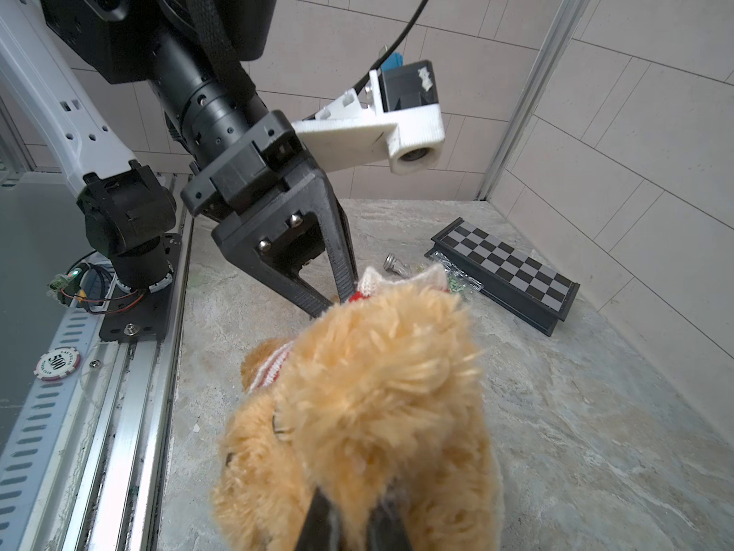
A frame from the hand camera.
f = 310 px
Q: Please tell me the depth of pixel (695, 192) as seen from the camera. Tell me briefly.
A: It's about 0.518 m away.
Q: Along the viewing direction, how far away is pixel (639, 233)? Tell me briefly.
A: Approximately 0.581 m.
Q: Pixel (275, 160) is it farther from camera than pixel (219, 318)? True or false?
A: False.
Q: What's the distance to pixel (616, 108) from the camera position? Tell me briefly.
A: The depth is 0.616 m.
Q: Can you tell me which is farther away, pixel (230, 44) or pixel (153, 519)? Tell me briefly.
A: That's pixel (153, 519).
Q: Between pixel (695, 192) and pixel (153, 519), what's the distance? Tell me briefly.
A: Just about 0.801 m.
